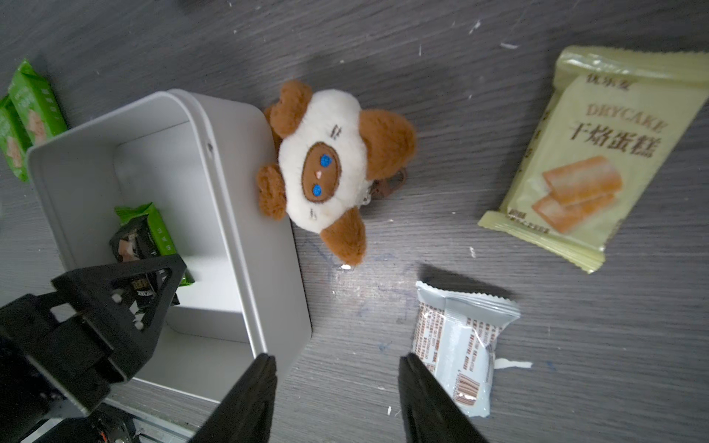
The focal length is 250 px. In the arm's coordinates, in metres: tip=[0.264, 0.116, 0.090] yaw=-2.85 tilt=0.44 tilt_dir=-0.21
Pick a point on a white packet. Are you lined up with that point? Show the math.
White packet: at (461, 322)
Going straight down, the gripper lands at: (392, 273)
Error right in the image: about 0.044 m
Error up in the image: about -0.013 m
Image right, in the arm's axes = (cos(yaw), sin(yaw)) = (cos(-2.85), sin(-2.85)) = (-0.958, -0.287)
Image up, in the arm's axes = (-sin(yaw), cos(yaw)) = (0.287, -0.958)
Move = error right * image right + error up * image up = 0.044 * (-0.958, -0.287) + (-0.013) * (0.287, -0.958) = (-0.046, 0.000) m
Target = tip + move = (0.264, 0.116) + (-0.046, 0.000) = (0.218, 0.116) m
Length of the move = sqrt((-0.046)^2 + 0.000^2) = 0.046 m
Lined up (within 0.02 m)? 0.046 >= 0.02, so no
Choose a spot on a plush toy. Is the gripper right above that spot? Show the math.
Plush toy: at (343, 146)
Going straight down, the gripper lands at: (392, 273)
Error right in the image: about -0.020 m
Error up in the image: about 0.076 m
Image right, in the arm's axes = (cos(yaw), sin(yaw)) = (cos(-2.85), sin(-2.85)) = (-0.958, -0.287)
Image up, in the arm's axes = (-sin(yaw), cos(yaw)) = (0.287, -0.958)
Move = error right * image right + error up * image up = -0.020 * (-0.958, -0.287) + 0.076 * (0.287, -0.958) = (0.041, -0.067) m
Target = tip + move = (0.264, 0.116) + (0.041, -0.067) = (0.305, 0.049) m
Length of the move = sqrt(0.041^2 + (-0.067)^2) = 0.079 m
Lined up (within 0.02 m)? 0.079 >= 0.02, so no
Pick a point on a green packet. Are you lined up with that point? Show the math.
Green packet: at (626, 102)
Going straight down, the gripper lands at: (392, 273)
Error right in the image: about 0.091 m
Error up in the image: about 0.093 m
Image right, in the arm's axes = (cos(yaw), sin(yaw)) = (cos(-2.85), sin(-2.85)) = (-0.958, -0.287)
Image up, in the arm's axes = (-sin(yaw), cos(yaw)) = (0.287, -0.958)
Move = error right * image right + error up * image up = 0.091 * (-0.958, -0.287) + 0.093 * (0.287, -0.958) = (-0.060, -0.115) m
Target = tip + move = (0.264, 0.116) + (-0.060, -0.115) = (0.204, 0.001) m
Length of the move = sqrt((-0.060)^2 + (-0.115)^2) = 0.130 m
Lined up (within 0.02 m)? 0.130 >= 0.02, so no
